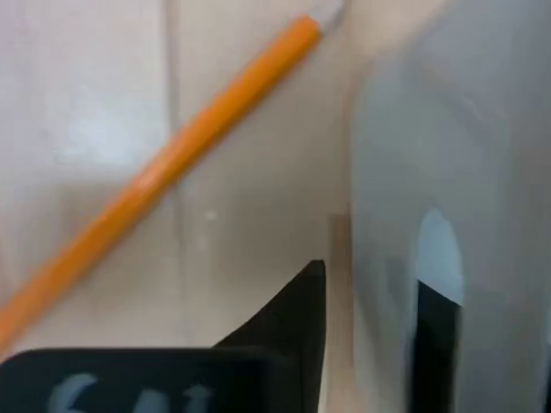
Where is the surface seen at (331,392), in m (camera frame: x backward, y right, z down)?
(-0.117, 0.018, 0.060)

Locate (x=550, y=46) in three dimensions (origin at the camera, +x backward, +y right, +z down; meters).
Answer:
(-0.098, 0.078, -0.046)

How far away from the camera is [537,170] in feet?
0.346

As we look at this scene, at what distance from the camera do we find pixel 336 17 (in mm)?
96

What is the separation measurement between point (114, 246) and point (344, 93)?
0.243 ft

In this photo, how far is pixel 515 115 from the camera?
0.103 m

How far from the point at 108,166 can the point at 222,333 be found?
0.055m

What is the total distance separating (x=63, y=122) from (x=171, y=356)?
80 mm

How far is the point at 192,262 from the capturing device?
10.6cm

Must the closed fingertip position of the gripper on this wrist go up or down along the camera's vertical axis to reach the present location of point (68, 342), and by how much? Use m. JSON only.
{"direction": "down", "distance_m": 0.017}

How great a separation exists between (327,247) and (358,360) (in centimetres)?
4.0

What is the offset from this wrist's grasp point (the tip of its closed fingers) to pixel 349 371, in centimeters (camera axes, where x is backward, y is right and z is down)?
(-0.9, 0.3, 3.3)

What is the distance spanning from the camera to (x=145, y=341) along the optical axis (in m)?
0.109

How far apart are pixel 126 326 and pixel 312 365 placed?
6.1 cm

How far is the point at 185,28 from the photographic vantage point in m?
0.094

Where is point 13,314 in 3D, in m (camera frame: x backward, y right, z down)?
(-0.103, -0.068, 0.028)

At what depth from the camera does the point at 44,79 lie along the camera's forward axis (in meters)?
0.093

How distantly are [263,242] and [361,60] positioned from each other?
57 mm

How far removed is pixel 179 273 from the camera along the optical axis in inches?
4.17

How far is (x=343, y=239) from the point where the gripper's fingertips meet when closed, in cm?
1.1

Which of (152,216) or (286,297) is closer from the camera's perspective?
(286,297)

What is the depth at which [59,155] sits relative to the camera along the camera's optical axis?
0.097 m

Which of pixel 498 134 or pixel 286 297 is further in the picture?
pixel 498 134

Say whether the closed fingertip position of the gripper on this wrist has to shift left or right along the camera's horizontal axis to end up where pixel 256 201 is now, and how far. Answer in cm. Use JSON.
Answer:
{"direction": "left", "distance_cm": 2.6}

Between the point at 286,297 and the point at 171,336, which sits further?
the point at 171,336
